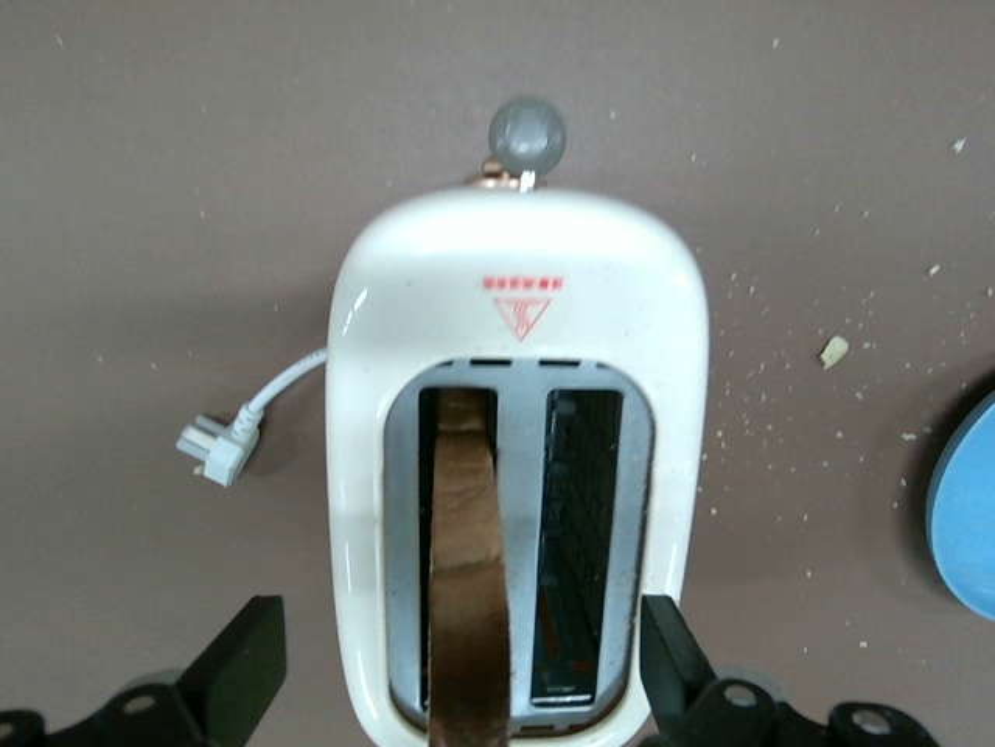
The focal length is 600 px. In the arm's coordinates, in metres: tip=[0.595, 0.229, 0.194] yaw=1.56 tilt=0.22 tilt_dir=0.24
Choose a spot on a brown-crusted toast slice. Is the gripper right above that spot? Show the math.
Brown-crusted toast slice: pixel (467, 578)
Going straight down, the gripper lands at: (464, 607)
Offset right in the picture ≈ 0.002 m
Offset up in the picture ≈ 0.018 m
Picture right, in the arm's axes = (cos(yaw), sin(yaw)) = (cos(1.56), sin(1.56)) = (0.011, 1.000)
Picture up, in the arm's axes = (-sin(yaw), cos(yaw)) = (-1.000, 0.011)
Move = offset right * picture right + offset up * picture up = 0.002 * (0.011, 1.000) + 0.018 * (-1.000, 0.011) = (-0.018, 0.002) m
Goal = tip + move = (0.595, 0.229) + (-0.018, 0.002) = (0.577, 0.231) m
Length of the move = sqrt((-0.018)^2 + 0.002^2) = 0.018 m
Lined up (within 0.02 m)? 0.018 < 0.02, so yes
